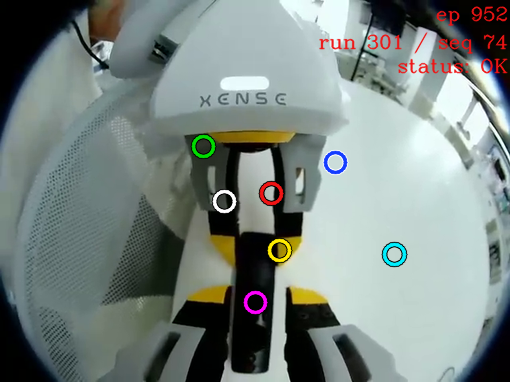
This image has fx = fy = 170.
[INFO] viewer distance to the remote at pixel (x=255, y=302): 0.138 meters.
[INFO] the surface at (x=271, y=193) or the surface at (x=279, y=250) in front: The surface at (x=279, y=250).
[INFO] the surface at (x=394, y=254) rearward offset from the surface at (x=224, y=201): 0.056 meters.
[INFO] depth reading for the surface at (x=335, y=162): 0.250 meters.
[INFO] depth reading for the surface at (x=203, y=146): 0.106 meters.
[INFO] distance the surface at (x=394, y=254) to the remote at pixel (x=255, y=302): 0.214 meters.
